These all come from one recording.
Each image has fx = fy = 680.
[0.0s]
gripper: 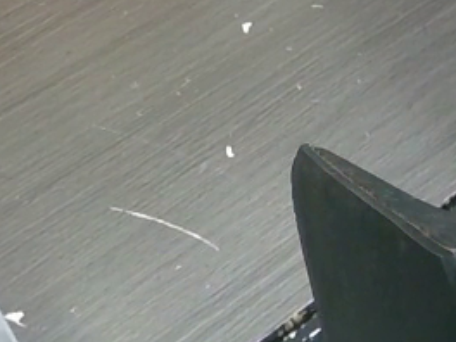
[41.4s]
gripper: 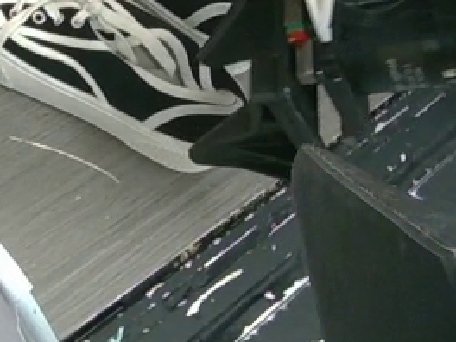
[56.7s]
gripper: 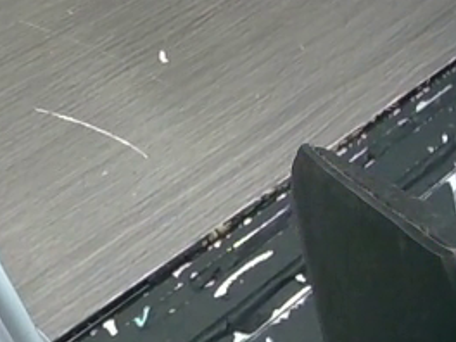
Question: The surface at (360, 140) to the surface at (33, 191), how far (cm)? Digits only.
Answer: 23.6

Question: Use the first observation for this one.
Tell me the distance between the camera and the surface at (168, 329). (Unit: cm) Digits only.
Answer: 45.9

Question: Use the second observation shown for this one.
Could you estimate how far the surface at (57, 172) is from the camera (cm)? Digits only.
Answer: 44.3

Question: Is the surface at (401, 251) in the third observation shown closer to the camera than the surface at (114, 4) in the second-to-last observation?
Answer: yep

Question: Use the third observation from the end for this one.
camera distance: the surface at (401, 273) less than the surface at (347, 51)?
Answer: yep

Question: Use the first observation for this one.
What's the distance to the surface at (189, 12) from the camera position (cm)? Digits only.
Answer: 53.1

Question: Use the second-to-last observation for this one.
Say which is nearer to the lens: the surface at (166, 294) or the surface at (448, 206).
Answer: surface at (166, 294)

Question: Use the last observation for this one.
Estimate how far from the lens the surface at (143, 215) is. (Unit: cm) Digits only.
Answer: 43.6

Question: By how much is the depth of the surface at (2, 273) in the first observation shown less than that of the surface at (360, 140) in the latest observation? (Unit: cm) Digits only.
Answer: 6.8

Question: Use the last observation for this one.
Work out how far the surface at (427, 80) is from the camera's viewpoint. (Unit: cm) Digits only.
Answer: 54.4

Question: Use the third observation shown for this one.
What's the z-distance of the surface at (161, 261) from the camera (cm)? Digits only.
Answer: 43.5

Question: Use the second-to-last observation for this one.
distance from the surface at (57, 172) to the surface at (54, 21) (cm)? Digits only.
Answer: 10.0

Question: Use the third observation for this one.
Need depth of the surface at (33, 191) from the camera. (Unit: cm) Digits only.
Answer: 41.1

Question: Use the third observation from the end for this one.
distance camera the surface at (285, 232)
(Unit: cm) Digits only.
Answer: 49.9

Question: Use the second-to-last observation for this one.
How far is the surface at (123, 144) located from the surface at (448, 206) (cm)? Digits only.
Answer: 25.7

